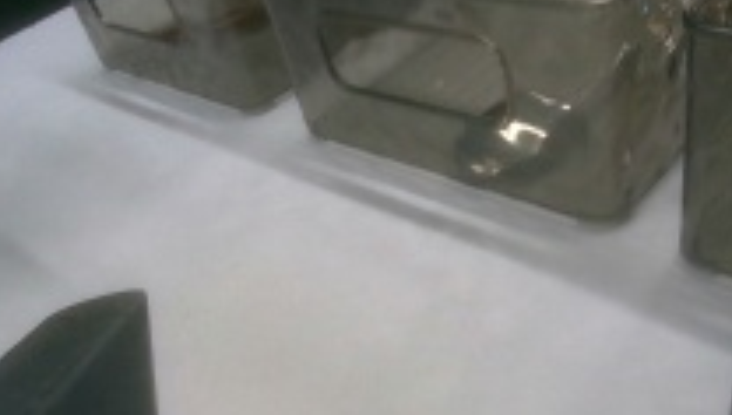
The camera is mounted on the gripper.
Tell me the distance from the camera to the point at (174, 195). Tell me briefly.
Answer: Approximately 32.8cm.
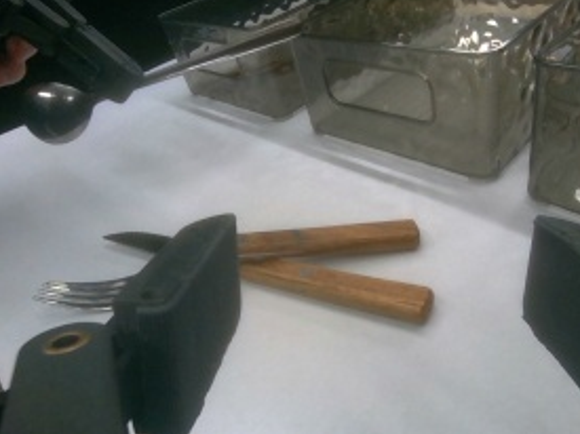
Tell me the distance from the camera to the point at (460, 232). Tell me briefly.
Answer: Approximately 23.0cm.
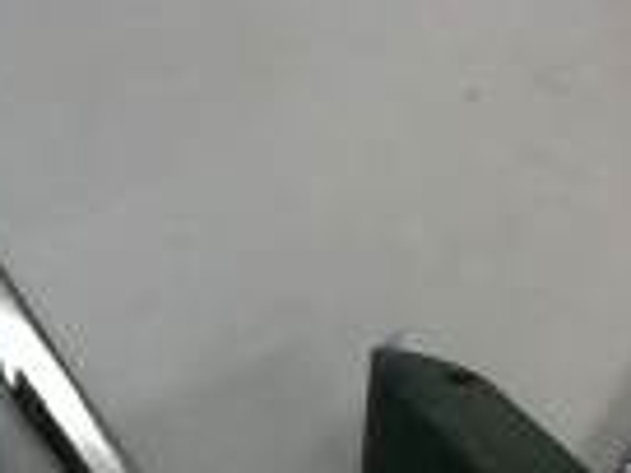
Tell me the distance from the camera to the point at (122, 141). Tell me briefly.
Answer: Approximately 11.6cm.
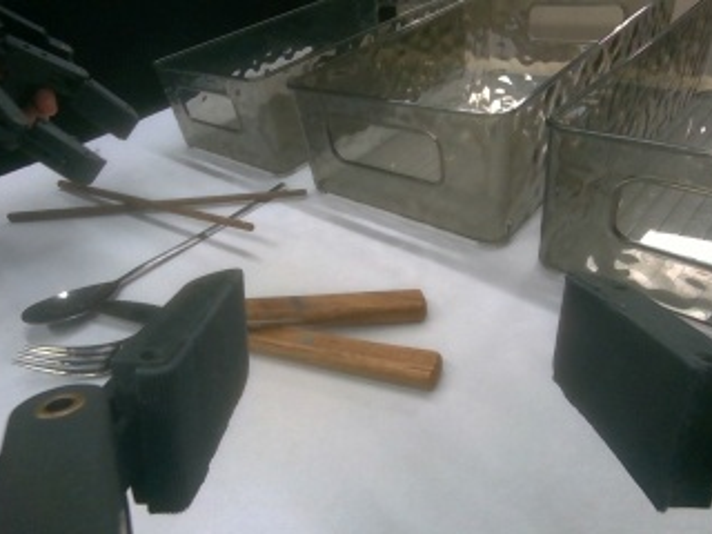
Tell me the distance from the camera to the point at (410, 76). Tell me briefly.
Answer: Approximately 41.9cm.
